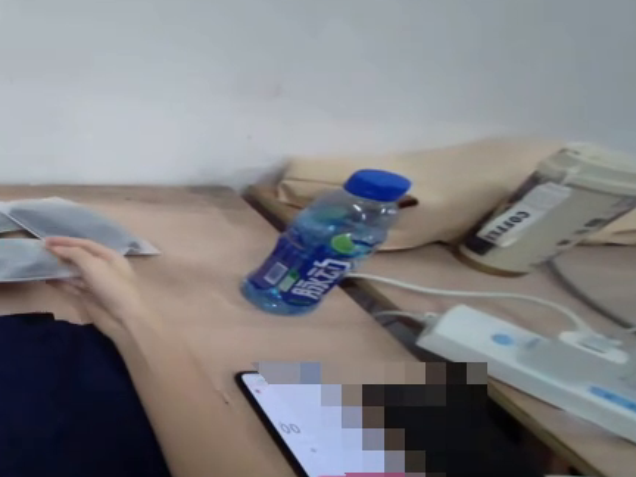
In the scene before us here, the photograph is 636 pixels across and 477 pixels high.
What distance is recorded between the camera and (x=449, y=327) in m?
0.634

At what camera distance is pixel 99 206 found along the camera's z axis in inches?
25.49

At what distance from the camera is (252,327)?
0.564 metres

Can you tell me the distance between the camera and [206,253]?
2.159 feet

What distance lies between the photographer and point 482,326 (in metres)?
0.657

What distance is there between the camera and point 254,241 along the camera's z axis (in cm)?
72.5

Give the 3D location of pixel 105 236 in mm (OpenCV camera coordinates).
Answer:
(-191, 2, 555)

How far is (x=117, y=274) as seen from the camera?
1.297ft

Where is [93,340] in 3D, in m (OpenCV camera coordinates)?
(-0.164, 0.132, 0.443)

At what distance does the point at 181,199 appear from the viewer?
2.475 feet

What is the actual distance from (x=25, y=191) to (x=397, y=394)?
1.540ft

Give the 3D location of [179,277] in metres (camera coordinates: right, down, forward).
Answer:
(-0.120, 0.063, 0.599)

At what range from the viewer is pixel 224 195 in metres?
0.813
